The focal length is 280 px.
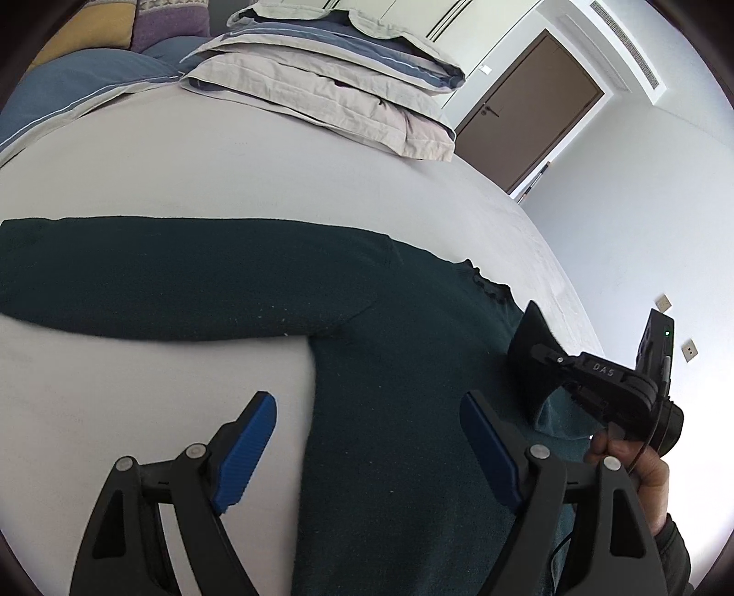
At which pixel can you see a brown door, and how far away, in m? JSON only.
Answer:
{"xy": [527, 106], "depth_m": 1.834}

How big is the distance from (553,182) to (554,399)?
2.699 m

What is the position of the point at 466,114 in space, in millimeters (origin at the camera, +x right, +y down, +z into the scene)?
(980, -2005, 2114)

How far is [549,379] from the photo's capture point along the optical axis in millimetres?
254

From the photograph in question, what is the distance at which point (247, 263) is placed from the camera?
20.7cm

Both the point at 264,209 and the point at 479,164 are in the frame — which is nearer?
the point at 264,209

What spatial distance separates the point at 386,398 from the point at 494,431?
12.7 cm

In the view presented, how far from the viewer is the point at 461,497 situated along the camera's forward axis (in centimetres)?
18.2

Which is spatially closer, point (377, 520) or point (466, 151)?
point (377, 520)

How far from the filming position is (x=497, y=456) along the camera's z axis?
0.244ft

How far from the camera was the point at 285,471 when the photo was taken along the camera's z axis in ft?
0.475

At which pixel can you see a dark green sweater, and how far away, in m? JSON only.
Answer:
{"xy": [229, 274], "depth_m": 0.192}

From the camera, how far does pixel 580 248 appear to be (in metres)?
1.604

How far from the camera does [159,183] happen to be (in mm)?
213

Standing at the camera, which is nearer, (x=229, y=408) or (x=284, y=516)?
(x=284, y=516)

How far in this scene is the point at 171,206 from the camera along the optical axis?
0.207m

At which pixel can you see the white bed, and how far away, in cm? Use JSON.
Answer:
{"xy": [275, 174], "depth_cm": 32.0}

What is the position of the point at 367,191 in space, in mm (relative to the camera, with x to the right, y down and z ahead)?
(0, -199, 411)

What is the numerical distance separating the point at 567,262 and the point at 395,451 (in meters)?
2.178

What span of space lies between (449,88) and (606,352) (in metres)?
1.564
